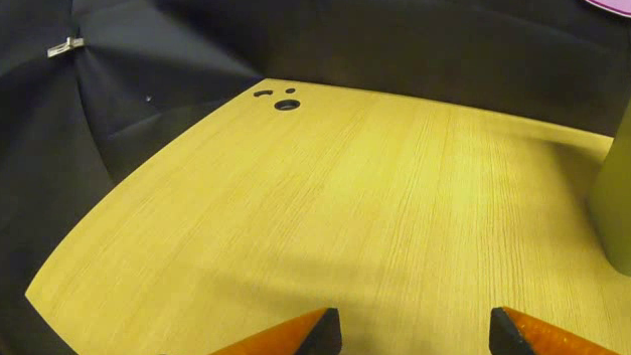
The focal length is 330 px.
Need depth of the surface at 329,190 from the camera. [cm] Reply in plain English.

I'd estimate 43.9 centimeters.

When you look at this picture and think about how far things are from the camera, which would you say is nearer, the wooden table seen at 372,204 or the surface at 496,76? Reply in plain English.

The wooden table seen at 372,204 is nearer the lens.

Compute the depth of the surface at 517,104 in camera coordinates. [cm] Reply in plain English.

53.6 centimeters or so.

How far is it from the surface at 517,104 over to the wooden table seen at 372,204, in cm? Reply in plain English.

Estimated: 40.7 centimeters.

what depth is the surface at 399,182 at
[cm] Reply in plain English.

Roughly 44.3 centimeters.

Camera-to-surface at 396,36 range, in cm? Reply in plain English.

Estimated at 53.8 centimeters.

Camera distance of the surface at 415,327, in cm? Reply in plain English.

Approximately 26.3 centimeters.

